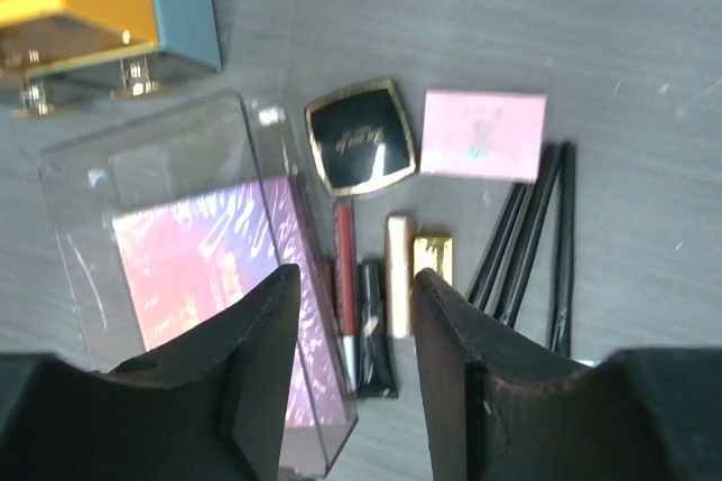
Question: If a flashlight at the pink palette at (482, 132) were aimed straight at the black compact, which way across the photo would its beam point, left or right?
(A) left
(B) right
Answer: (A) left

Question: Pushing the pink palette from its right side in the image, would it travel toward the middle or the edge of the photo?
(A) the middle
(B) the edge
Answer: (A) the middle

